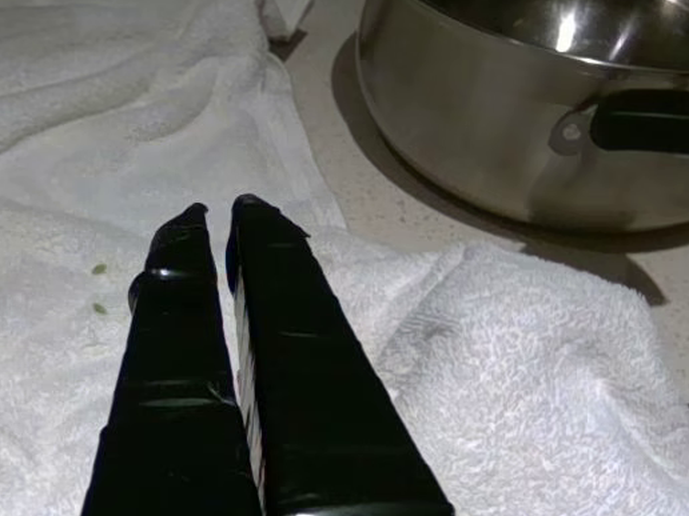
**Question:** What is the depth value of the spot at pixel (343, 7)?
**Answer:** Estimated at 63.6 cm.

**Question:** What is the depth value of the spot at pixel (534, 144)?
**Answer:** Estimated at 44.3 cm.

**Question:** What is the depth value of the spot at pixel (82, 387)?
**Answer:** Estimated at 36.6 cm.

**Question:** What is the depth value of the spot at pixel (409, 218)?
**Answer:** Estimated at 49.3 cm.

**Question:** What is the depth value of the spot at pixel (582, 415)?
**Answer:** Estimated at 32.3 cm.

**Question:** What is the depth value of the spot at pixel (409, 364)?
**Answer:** Estimated at 33.8 cm.

